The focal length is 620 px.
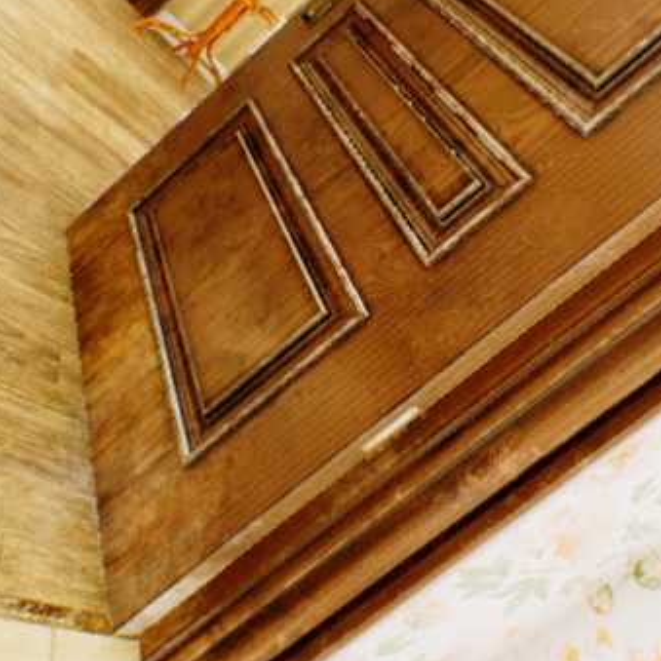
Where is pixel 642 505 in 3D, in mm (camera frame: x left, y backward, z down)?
(-699, -1321, 389)

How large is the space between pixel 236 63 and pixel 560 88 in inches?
185

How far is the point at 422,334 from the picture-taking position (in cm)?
107

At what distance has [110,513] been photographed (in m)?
1.39

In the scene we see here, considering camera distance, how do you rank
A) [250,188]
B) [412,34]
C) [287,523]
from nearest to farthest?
[287,523]
[412,34]
[250,188]

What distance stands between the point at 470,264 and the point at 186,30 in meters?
4.76

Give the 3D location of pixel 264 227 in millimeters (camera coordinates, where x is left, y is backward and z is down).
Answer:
(138, -1446, -240)

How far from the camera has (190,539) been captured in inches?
48.1

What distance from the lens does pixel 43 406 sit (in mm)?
1495

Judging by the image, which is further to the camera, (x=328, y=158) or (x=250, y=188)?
(x=250, y=188)

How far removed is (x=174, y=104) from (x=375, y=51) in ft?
9.15

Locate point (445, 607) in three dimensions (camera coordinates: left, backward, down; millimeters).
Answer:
(-257, -1352, 590)

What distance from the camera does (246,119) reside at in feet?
5.59

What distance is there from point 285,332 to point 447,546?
19.9 inches

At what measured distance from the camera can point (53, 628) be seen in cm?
118

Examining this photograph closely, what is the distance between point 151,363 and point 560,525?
3.18ft

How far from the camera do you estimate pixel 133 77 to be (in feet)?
12.0

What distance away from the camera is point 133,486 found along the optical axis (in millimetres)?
1377

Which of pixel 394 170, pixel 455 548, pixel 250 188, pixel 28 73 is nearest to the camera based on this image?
pixel 455 548

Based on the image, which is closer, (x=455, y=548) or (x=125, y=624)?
(x=455, y=548)

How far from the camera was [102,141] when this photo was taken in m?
2.72

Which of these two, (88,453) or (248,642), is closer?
(248,642)

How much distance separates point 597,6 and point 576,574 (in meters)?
1.25
